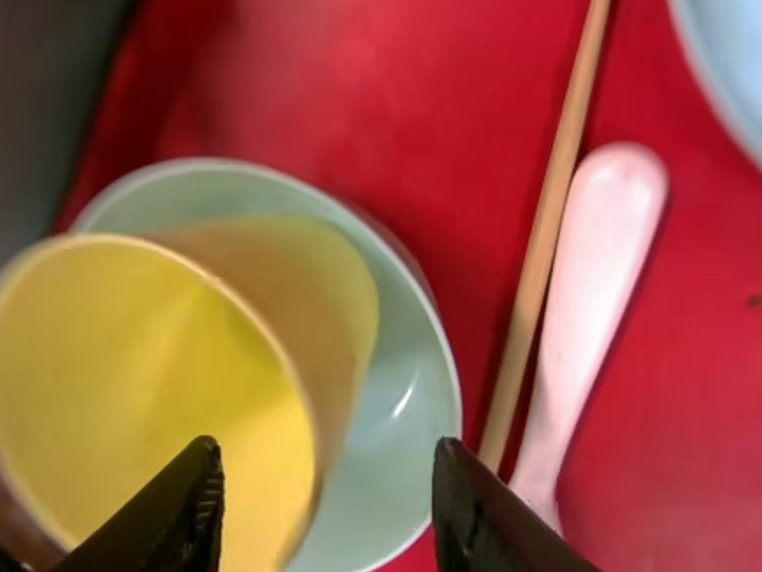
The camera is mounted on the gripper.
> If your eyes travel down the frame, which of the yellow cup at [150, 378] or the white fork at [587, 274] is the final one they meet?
the yellow cup
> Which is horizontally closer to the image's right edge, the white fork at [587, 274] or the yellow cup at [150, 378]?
the white fork
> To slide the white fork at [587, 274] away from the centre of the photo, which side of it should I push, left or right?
left
